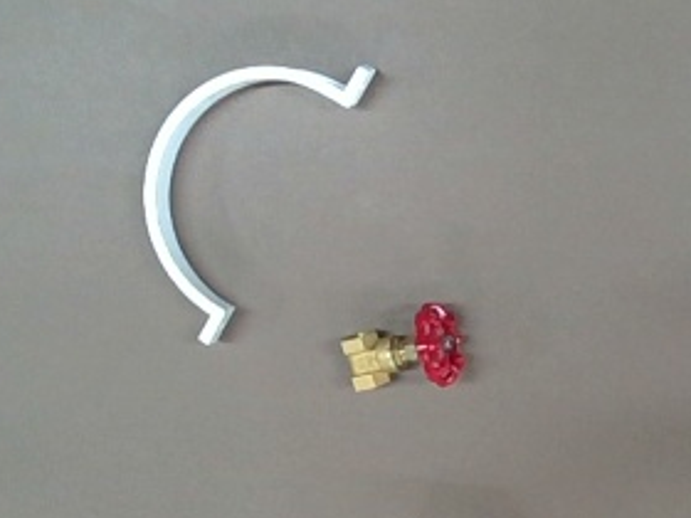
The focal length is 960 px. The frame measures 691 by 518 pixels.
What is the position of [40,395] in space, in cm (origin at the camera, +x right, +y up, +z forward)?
(-20.2, -9.3, 66.8)

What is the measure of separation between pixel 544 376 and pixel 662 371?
0.076 m

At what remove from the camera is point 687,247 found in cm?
58.0

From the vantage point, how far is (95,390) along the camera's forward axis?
0.661 meters

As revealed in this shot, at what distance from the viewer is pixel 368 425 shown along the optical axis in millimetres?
629

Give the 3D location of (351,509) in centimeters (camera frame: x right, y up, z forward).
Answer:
(0.5, -16.8, 63.6)

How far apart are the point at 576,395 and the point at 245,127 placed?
0.271m

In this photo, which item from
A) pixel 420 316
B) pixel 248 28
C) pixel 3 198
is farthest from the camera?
pixel 3 198

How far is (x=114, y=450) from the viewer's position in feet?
2.174

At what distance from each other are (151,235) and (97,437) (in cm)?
15.0

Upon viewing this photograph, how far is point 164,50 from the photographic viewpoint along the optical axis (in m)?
0.629

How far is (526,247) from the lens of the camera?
1.964 feet

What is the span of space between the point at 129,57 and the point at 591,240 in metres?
0.310

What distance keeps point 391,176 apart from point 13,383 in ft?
0.954

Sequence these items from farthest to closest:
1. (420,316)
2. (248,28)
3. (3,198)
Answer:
(3,198) > (248,28) > (420,316)

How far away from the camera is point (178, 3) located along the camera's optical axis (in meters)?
0.625

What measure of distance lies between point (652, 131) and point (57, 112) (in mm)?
374

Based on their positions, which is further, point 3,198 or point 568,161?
point 3,198

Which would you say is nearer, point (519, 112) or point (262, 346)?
point (519, 112)

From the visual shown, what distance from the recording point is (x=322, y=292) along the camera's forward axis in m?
0.626

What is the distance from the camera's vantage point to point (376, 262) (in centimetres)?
61.7

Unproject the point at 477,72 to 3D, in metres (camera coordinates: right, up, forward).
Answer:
(0.082, 0.114, 0.594)
